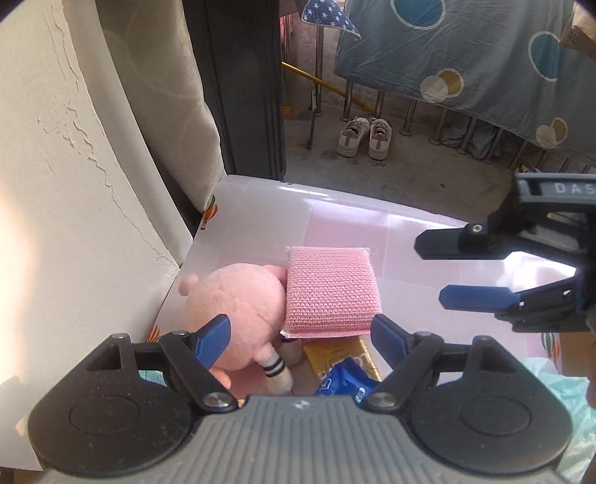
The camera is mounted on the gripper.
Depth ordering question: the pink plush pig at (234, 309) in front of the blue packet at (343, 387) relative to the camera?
no
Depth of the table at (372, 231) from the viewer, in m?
about 0.332 metres
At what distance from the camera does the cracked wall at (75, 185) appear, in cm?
about 15.1 centimetres
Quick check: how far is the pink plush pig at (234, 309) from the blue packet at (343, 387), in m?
about 0.106 metres
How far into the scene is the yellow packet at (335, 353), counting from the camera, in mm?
about 229 millimetres
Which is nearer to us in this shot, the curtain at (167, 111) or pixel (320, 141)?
the curtain at (167, 111)
